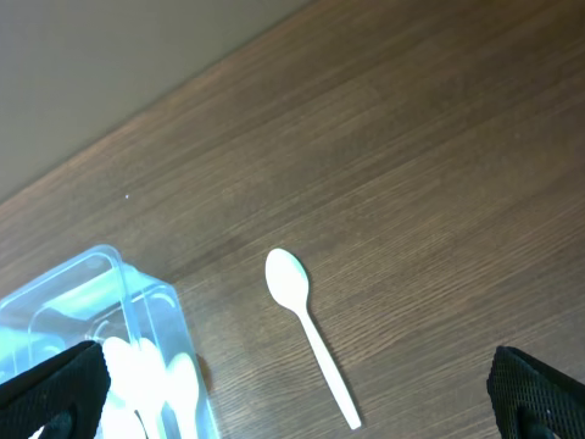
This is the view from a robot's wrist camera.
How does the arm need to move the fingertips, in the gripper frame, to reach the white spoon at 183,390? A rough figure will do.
103 millimetres left, then 215 millimetres down, then 183 millimetres forward
